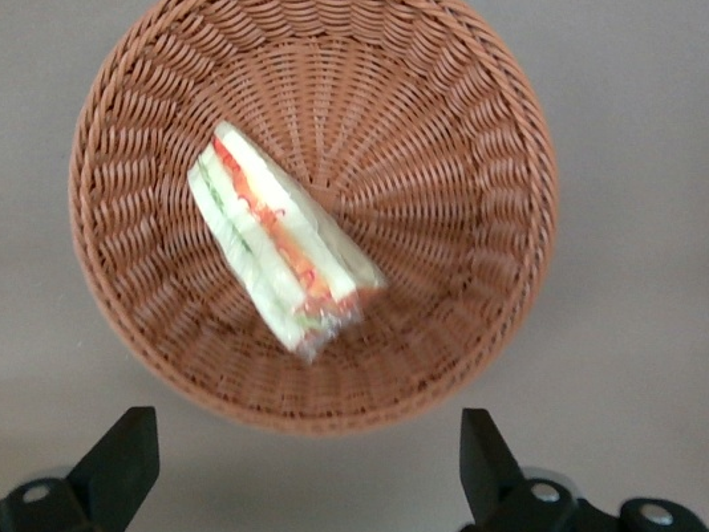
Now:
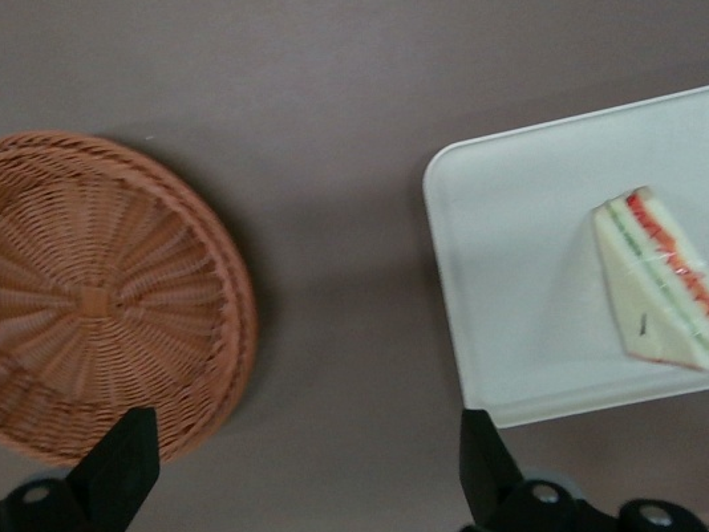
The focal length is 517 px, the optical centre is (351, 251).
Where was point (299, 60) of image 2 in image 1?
out of view
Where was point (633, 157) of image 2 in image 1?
out of view
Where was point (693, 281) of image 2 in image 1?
out of view
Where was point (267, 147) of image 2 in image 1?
[567, 24]
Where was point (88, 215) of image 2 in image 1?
[324, 89]
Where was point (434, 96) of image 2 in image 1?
out of view
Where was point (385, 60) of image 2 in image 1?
out of view
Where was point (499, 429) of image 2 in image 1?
out of view
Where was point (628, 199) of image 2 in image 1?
out of view
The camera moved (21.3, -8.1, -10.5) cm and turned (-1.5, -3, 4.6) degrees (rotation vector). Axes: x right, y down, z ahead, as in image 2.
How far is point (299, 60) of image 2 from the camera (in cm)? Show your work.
Match in image 1: out of view, so can't triangulate
Estimated depth ≈ 40.6 cm
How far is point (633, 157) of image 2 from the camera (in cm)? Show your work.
Match in image 1: out of view, so can't triangulate
Estimated depth ≈ 41.5 cm
